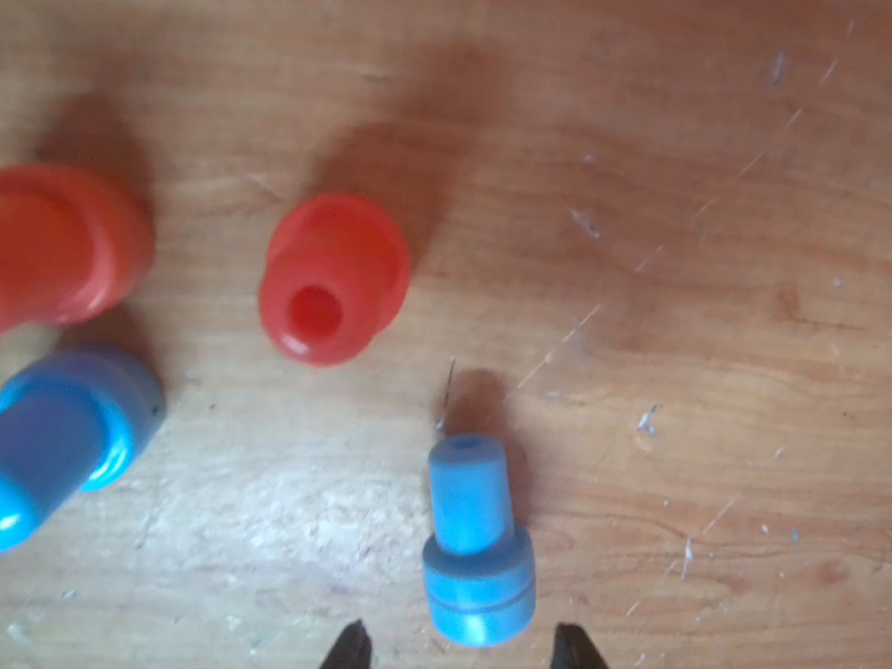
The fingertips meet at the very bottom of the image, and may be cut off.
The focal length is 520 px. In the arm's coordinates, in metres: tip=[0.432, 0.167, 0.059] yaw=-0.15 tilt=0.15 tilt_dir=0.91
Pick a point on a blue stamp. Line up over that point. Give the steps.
Blue stamp: pixel (474, 543)
Where the gripper would land: (462, 577)
Error right in the image ≈ 0.003 m
Error up in the image ≈ 0.005 m
Image right, in the arm's axes = (cos(yaw), sin(yaw)) = (cos(-0.15), sin(-0.15)) = (0.989, -0.149)
Image up, in the arm's axes = (-sin(yaw), cos(yaw)) = (0.149, 0.989)
Move = error right × image right + error up × image up = 0.003 × (0.989, -0.149) + 0.005 × (0.149, 0.989) = (0.004, 0.004) m
New position = tip + move = (0.432, 0.167) + (0.004, 0.004) = (0.436, 0.171) m
Length of the move = √(0.004² + 0.004²) = 0.006 m
Lined up before moving (within 0.02 m)? 0.006 < 0.02, so yes
